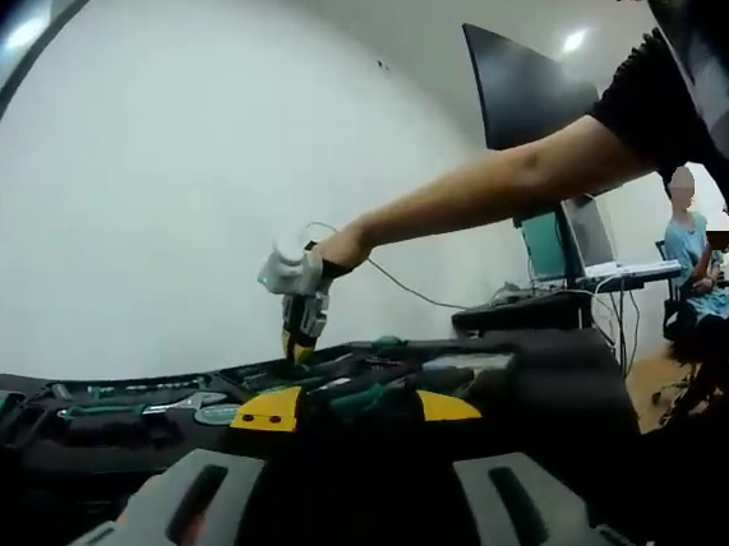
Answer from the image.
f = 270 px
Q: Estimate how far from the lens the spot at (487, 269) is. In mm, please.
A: 1834 millimeters.
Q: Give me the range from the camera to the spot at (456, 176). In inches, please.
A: 12.5 inches.
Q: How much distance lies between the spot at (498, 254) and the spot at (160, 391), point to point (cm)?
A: 231.7 centimeters.
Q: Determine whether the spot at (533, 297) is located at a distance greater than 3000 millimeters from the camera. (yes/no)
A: No.
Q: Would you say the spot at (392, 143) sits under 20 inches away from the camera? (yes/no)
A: No.
